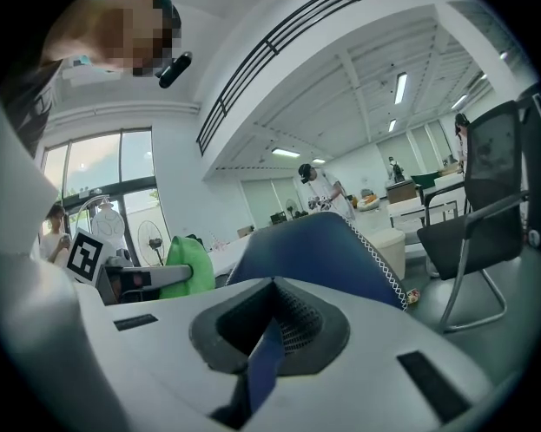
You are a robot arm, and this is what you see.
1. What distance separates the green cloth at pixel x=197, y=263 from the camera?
~0.2 m
